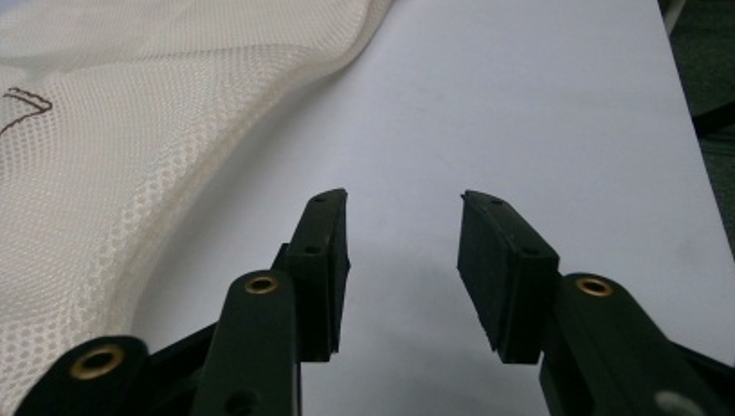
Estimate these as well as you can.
Prompt: What's the camera depth reading for the surface at <710, 323>?
Response: 4.8 inches

Prompt: What's the camera depth reading for the surface at <453, 60>?
Response: 9.2 inches

Prompt: What's the camera depth reading for the surface at <636, 319>?
Response: 2.4 inches

Prompt: What's the camera depth reading for the surface at <530, 92>?
Response: 8.1 inches

Prompt: What's the camera depth reading for the surface at <193, 130>?
Response: 6.3 inches

Prompt: What's the camera depth reading for the surface at <386, 164>?
Response: 7.3 inches

Prompt: please estimate depth for the surface at <51, 334>
Response: 5.4 inches

Prompt: How far is it from the surface at <51, 334> over to the surface at <193, 130>?
Response: 3.5 inches

